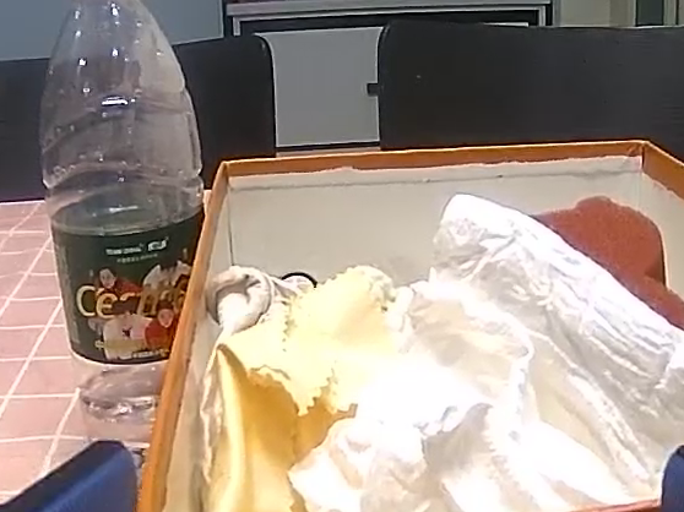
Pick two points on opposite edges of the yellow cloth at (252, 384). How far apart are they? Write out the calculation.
Physical size ≈ 3.7 cm
Edges: (209, 361), (330, 427)
Size in pixels = √((330 - 209)² + (427 - 361)²) = 138 px
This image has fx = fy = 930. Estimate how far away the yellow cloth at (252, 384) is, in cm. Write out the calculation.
Depth = focal length × physical size / size in pixels = 930 × 3.7 / 138 = 24.9 cm
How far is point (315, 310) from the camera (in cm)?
28.7
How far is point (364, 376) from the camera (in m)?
0.256
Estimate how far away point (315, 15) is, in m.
2.180
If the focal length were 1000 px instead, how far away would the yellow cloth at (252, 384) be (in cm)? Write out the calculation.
Depth = focal length × physical size / size in pixels = 1000 × 3.7 / 138 = 26.8 cm
